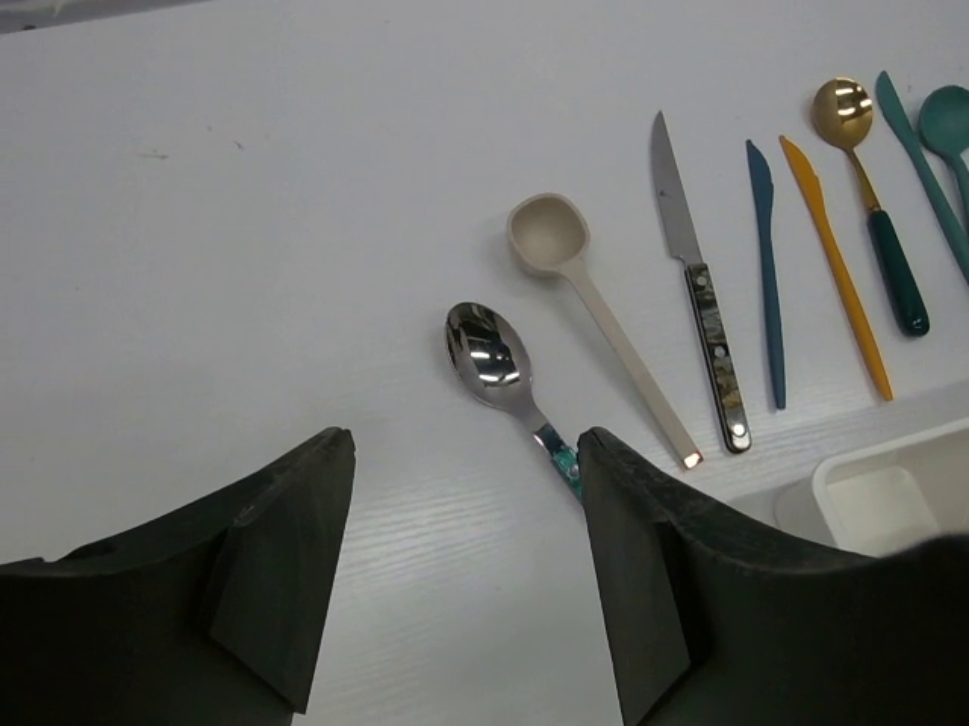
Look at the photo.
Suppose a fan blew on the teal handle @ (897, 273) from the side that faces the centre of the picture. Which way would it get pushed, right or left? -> right
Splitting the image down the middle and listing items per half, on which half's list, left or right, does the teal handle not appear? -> left
